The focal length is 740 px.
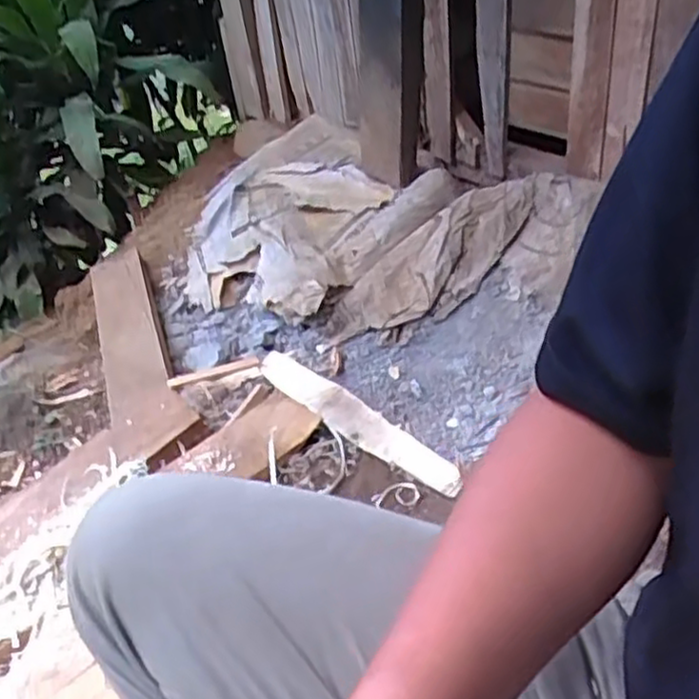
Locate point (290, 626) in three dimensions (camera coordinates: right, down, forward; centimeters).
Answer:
(-3.3, 15.4, 41.4)

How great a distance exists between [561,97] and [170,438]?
974 millimetres

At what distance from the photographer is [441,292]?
1.182 metres

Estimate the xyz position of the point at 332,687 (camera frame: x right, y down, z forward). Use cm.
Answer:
(-0.9, 18.8, 41.5)

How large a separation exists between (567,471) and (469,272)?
85.2 cm

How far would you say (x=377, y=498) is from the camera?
101.1 centimetres

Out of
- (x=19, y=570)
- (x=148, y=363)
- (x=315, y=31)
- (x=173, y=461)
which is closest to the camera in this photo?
(x=19, y=570)

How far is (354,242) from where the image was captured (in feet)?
4.163

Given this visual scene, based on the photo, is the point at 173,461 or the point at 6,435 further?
the point at 6,435

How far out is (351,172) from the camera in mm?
1404

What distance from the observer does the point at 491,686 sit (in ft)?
0.998

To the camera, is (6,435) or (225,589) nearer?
(225,589)

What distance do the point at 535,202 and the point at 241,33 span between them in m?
0.816

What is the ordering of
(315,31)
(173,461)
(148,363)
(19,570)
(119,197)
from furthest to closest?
(119,197) > (315,31) > (148,363) > (173,461) > (19,570)

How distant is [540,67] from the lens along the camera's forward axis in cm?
138.3

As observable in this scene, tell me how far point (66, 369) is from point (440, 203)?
0.811 m

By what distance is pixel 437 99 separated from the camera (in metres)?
1.437

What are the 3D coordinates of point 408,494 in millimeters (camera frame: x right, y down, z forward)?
(79, 197, 1010)

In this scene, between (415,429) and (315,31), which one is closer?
(415,429)

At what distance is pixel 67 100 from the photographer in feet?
7.078

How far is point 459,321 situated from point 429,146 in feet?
1.751

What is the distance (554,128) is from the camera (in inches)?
57.96

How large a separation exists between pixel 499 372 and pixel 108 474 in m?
0.597
